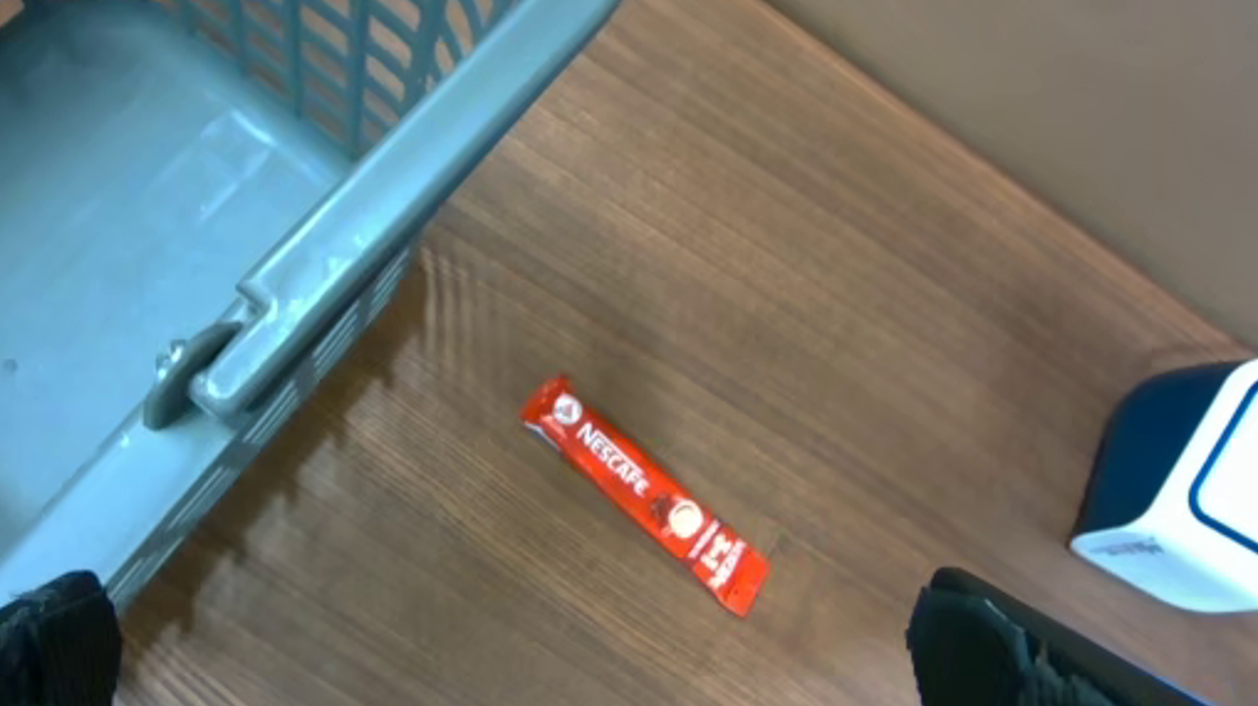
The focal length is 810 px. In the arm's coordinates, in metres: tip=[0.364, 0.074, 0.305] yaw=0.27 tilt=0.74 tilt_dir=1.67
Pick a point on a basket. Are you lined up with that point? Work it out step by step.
Basket: pixel (117, 105)
Going straight down, the gripper lands at: (417, 572)
Gap right in the image ≈ -0.161 m
Gap up in the image ≈ 0.225 m
Image right, in the arm's axes = (cos(yaw), sin(yaw)) = (cos(0.27), sin(0.27)) = (0.964, 0.267)
Image up, in the arm's axes = (-sin(yaw), cos(yaw)) = (-0.267, 0.964)
Move = gap right × image right + gap up × image up = -0.161 × (0.964, 0.267) + 0.225 × (-0.267, 0.964) = (-0.215, 0.174) m
New position = tip + move = (0.364, 0.074) + (-0.215, 0.174) = (0.149, 0.248) m
Distance to move = √((-0.215)² + 0.174²) = 0.277 m
Lined up (within 0.02 m)? 0.277 ≥ 0.02, so no
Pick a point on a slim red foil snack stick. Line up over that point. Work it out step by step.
Slim red foil snack stick: pixel (729, 566)
Going straight down, the gripper lands at: (417, 572)
Gap right in the image ≈ 0.161 m
Gap up in the image ≈ 0.003 m
Image right, in the arm's axes = (cos(yaw), sin(yaw)) = (cos(0.27), sin(0.27)) = (0.964, 0.267)
Image up, in the arm's axes = (-sin(yaw), cos(yaw)) = (-0.267, 0.964)
Move = gap right × image right + gap up × image up = 0.161 × (0.964, 0.267) + 0.003 × (-0.267, 0.964) = (0.154, 0.046) m
New position = tip + move = (0.364, 0.074) + (0.154, 0.046) = (0.518, 0.120) m
Distance to move = √(0.154² + 0.046²) = 0.161 m
Already lined up (within 0.02 m)? 0.161 ≥ 0.02, so no
